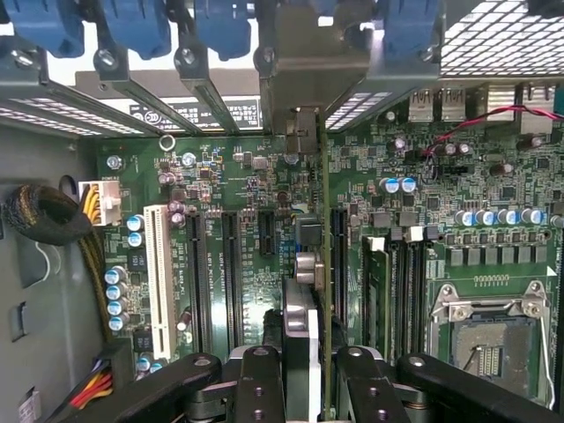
Q: What's the distance from my viewpoint to the green motherboard at <237, 176> in millimetres? Reply in plain English.
A: It's roughly 198 mm from the lens.
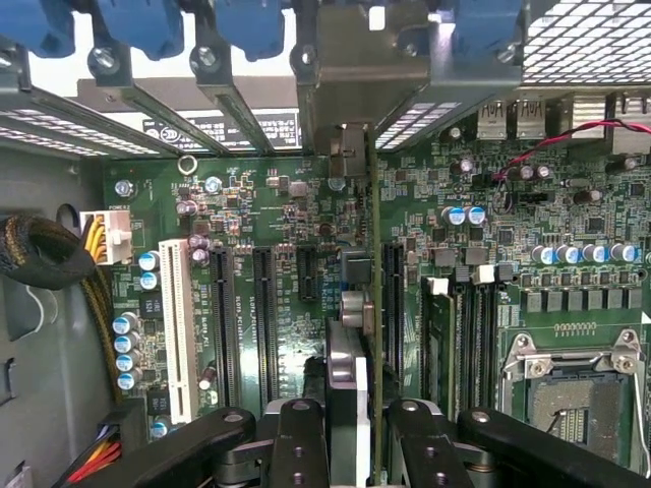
Q: What's the distance from my viewpoint to the surface at <233, 166> in millimetres? Reply in plain English.
A: It's roughly 188 mm from the lens.
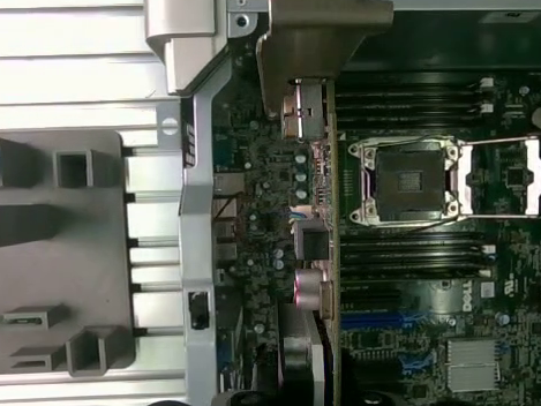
Q: What's the distance from my viewpoint to the metal-framed CPU socket at <407, 182> in millimetres? Reply in plain English.
A: It's roughly 377 mm from the lens.
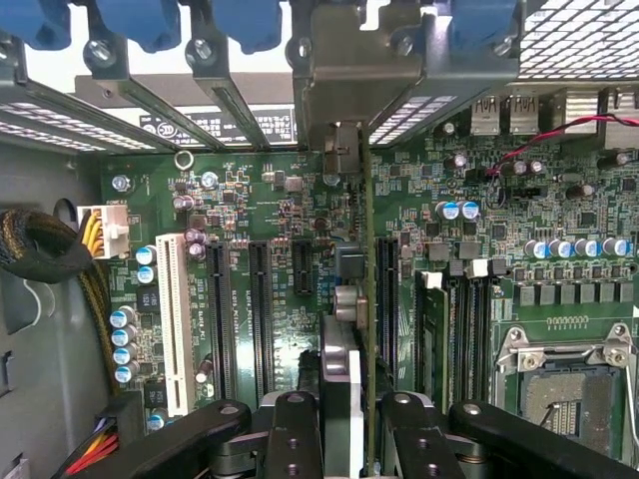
Q: What's the distance from my viewpoint to the motherboard at <289, 215> in millimetres? Reply in plain English.
A: It's roughly 190 mm from the lens.
